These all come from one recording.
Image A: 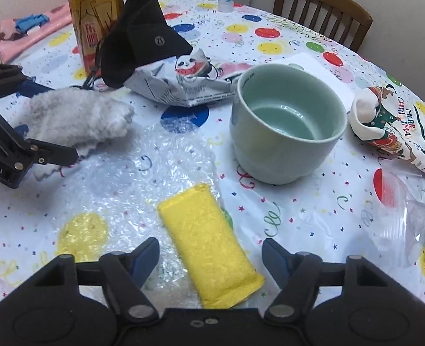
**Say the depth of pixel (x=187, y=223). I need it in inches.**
Approximately 6.5 inches

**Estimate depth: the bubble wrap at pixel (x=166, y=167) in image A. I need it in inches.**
Approximately 8.4 inches

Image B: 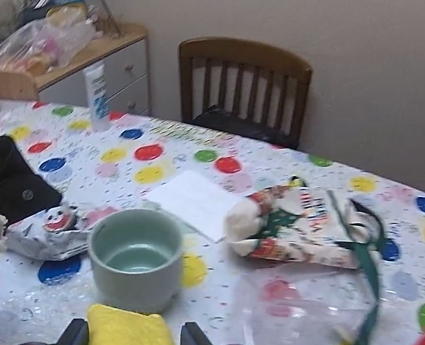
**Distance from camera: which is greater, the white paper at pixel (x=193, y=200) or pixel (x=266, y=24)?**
Pixel (x=266, y=24)

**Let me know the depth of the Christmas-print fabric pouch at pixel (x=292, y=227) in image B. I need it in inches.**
Approximately 18.6 inches

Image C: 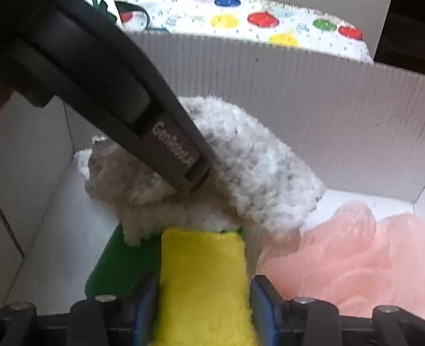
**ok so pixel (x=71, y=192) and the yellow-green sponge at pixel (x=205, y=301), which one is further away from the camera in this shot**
Pixel (x=71, y=192)

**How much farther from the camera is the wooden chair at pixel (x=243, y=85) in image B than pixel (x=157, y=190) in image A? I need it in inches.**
44.0 inches

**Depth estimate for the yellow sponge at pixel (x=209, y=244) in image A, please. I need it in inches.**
Approximately 6.1 inches

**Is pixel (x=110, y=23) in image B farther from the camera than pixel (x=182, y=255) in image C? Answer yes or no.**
Yes

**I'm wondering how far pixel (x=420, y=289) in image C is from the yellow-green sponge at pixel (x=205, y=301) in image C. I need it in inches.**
Approximately 3.7 inches

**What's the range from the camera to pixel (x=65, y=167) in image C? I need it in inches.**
Approximately 11.0 inches

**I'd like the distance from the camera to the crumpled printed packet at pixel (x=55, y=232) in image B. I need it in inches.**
Approximately 16.1 inches

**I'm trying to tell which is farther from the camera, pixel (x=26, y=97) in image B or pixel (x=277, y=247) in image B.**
Pixel (x=26, y=97) in image B

